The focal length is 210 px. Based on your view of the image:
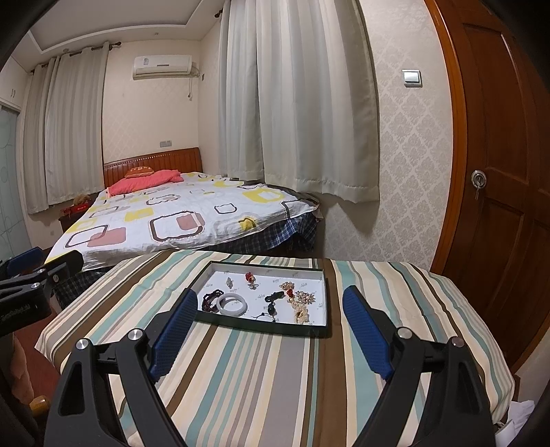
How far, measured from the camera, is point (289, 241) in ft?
3.600

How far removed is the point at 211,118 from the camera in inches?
88.67

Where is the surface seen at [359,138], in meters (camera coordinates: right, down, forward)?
(0.398, -0.424, 0.790)

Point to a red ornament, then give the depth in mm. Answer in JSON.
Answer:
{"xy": [250, 276], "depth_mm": 573}

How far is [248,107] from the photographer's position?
52.60 inches

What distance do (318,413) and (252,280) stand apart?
38.6 cm

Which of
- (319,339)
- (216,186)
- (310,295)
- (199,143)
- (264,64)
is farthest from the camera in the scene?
(199,143)

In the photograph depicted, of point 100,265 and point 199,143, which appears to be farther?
point 199,143

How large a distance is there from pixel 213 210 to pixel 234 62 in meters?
1.392

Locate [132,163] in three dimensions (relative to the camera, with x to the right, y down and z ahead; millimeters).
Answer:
(-1757, -931, 2201)

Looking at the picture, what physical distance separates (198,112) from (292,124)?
7.167 ft

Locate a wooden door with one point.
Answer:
(498, 154)

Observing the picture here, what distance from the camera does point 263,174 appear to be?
1566 mm

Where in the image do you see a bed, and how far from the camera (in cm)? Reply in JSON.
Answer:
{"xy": [178, 220], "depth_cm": 94.6}

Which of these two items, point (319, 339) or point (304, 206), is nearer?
point (319, 339)

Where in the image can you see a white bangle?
[232, 304]

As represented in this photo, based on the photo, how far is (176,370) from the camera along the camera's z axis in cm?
29.6

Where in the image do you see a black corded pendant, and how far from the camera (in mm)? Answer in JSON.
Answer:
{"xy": [272, 299], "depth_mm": 486}

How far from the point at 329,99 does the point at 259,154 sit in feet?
2.394

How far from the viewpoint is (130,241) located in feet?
2.466

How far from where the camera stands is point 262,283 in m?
0.557

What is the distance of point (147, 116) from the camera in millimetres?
2146

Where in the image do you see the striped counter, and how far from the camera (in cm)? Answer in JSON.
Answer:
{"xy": [261, 377], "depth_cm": 29.7}
